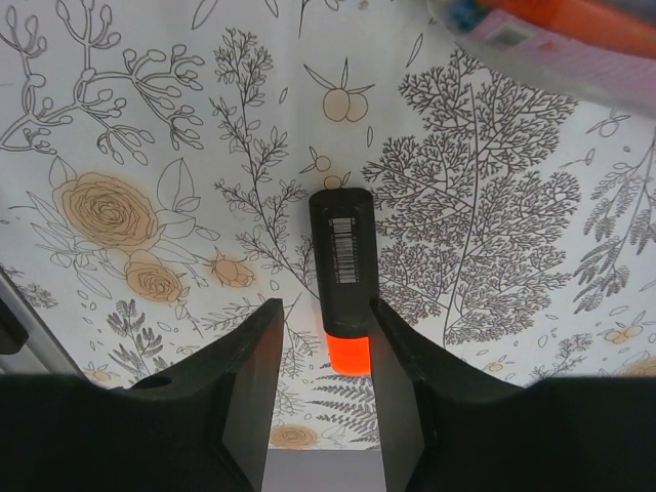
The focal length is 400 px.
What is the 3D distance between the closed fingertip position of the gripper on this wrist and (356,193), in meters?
0.042

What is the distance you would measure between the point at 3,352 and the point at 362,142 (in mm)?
234

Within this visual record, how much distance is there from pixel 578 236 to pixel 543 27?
0.379 feet

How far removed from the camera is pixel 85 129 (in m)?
0.140

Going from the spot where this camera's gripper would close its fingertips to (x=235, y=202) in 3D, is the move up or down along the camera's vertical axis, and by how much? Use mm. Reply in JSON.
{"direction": "up", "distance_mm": 38}

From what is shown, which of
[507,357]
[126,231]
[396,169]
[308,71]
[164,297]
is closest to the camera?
[308,71]

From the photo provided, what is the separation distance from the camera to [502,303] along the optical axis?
0.647 ft

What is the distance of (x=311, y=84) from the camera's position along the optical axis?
12.8 cm

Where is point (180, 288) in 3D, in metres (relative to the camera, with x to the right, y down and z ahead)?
(-0.071, 0.018, 0.195)

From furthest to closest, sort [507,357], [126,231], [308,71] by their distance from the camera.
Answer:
[507,357] > [126,231] > [308,71]

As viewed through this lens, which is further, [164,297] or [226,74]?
[164,297]

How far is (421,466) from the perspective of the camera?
65 mm

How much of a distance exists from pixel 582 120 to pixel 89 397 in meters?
0.157

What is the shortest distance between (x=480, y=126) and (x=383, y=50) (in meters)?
0.042

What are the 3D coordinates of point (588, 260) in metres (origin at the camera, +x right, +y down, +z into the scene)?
(0.115, 0.005, 0.177)

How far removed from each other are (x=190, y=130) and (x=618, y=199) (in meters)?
0.163

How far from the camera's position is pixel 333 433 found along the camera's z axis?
29.7 cm

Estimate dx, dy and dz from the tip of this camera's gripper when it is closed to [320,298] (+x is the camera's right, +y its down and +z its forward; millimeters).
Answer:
(-2, 3, 32)

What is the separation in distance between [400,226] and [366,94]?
57 millimetres

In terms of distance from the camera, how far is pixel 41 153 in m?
0.146

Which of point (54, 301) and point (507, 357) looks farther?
point (507, 357)

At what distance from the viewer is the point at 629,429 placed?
0.031m

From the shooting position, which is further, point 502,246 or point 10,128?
point 502,246

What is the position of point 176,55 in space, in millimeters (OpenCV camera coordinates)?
(-47, -60, 123)

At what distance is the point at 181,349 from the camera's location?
0.229 metres

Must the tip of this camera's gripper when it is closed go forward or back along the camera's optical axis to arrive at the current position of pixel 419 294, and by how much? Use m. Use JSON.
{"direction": "forward", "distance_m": 0.045}

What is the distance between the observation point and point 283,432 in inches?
11.70
